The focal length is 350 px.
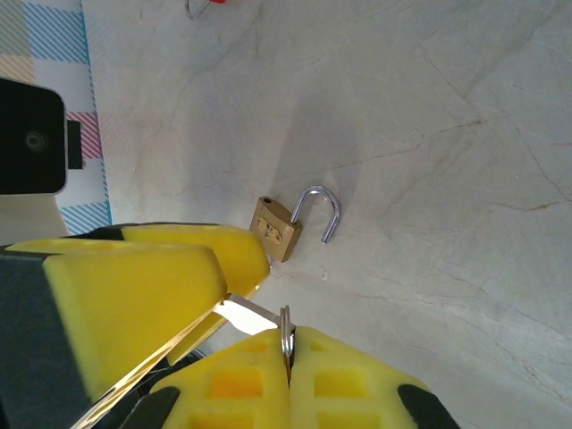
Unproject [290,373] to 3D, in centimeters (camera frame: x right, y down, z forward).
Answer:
(0.2, 3.1, 6.8)

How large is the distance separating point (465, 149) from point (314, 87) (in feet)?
0.395

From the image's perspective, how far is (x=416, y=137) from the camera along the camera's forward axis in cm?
21.5

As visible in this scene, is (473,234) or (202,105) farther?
(202,105)

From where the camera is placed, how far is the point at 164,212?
0.485 meters

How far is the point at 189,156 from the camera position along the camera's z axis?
0.414 meters

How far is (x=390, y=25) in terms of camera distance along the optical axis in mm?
215

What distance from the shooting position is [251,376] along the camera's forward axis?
0.071m

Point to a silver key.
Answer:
(255,313)

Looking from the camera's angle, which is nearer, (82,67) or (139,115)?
(139,115)

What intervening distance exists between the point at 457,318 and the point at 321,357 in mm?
177

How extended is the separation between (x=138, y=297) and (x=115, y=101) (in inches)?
21.87

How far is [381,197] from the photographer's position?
240mm

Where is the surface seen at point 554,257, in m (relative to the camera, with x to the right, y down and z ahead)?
(0.137, 0.021, 0.175)

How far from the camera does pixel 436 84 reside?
201 mm

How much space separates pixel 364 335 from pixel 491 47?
206 millimetres

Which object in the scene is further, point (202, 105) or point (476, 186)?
point (202, 105)

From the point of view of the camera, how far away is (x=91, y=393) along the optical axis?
75mm

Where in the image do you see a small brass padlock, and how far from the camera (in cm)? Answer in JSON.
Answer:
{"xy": [274, 230], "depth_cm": 30.1}
